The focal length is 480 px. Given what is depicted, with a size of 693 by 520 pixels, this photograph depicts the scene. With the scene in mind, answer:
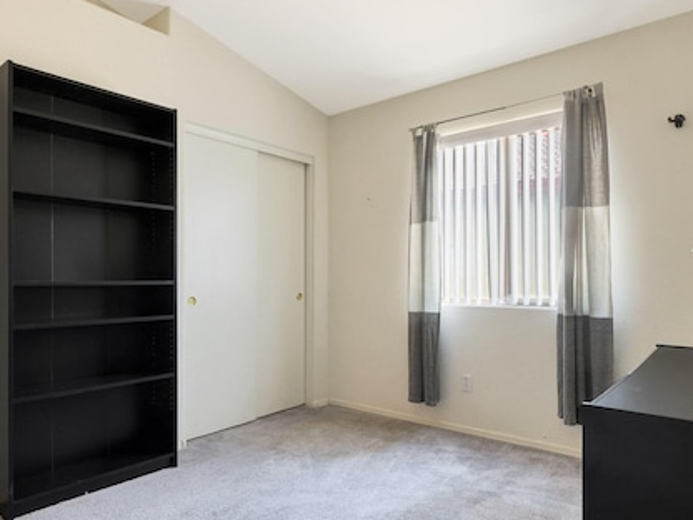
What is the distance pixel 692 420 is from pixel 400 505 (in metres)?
1.86

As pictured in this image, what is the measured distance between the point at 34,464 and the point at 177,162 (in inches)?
71.6

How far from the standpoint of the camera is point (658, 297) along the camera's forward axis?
103 inches

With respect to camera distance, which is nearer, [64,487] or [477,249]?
[64,487]

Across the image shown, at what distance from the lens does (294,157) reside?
4025 millimetres

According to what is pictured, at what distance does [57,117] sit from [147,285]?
0.99 m

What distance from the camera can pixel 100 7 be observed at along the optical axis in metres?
2.94

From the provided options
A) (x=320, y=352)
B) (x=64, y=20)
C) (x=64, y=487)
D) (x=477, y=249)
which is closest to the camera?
(x=64, y=487)

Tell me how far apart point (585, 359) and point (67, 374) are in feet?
9.69

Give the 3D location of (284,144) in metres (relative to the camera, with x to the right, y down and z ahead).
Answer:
(-0.50, -0.92, 3.91)

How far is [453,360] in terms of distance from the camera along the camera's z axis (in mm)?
3416

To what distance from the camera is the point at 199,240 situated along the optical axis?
334 centimetres

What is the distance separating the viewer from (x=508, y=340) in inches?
124

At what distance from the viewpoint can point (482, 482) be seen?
2.49m

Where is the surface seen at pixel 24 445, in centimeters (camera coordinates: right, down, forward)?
(-165, 95, 242)

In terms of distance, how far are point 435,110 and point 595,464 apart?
10.5 ft

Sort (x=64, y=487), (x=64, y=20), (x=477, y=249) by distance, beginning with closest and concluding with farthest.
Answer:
(x=64, y=487) → (x=64, y=20) → (x=477, y=249)

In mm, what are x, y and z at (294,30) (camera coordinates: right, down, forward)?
(-339, -1493, 3224)

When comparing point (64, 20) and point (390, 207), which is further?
point (390, 207)

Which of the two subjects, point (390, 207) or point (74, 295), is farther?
point (390, 207)

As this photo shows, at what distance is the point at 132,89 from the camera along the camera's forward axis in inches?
117

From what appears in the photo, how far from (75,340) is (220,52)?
216cm

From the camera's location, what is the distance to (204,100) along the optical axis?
335cm
